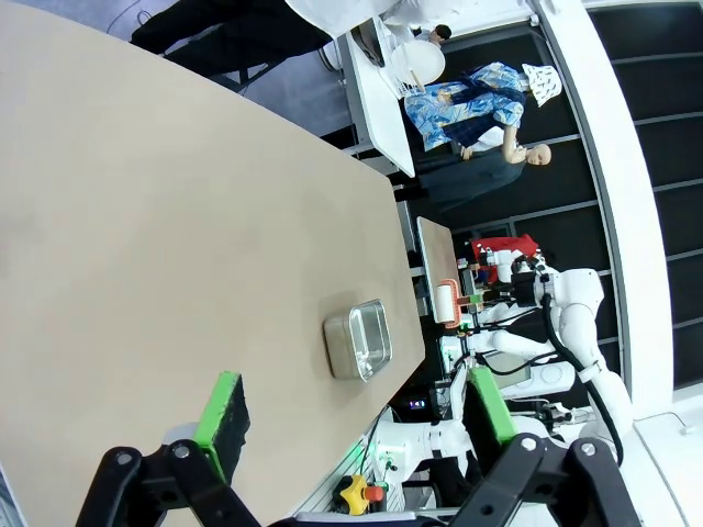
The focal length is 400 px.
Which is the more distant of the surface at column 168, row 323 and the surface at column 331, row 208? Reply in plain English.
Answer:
The surface at column 331, row 208 sits farther back.
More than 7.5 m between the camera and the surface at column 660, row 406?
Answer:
nope
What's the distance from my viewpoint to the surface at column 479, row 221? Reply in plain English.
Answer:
Maybe 4.07 m.
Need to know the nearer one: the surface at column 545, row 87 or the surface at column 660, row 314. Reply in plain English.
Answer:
The closer one is the surface at column 545, row 87.
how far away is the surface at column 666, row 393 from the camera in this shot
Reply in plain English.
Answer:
Somewhere near 3.13 m.
